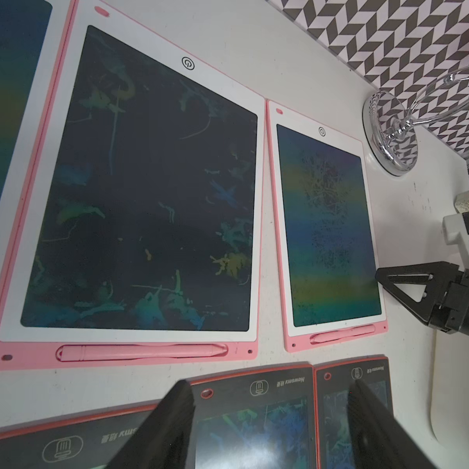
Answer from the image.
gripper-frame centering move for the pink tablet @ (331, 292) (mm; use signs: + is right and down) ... 99, 111
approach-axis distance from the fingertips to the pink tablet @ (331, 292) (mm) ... 214
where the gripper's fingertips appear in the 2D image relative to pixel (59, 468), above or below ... above
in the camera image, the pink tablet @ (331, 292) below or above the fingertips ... above
